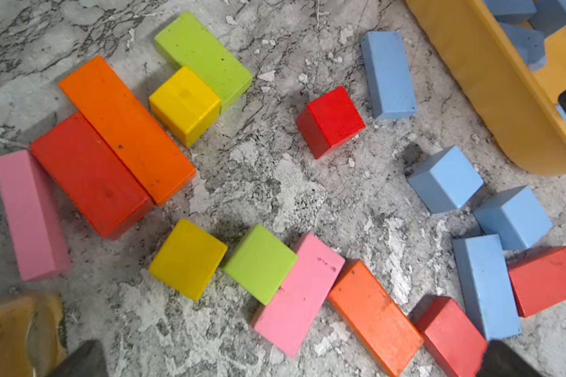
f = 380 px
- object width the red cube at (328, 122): 3.6 centimetres
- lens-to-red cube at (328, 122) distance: 22.9 centimetres
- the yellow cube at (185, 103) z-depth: 21.2 centimetres
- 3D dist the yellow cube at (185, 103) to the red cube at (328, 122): 8.4 centimetres
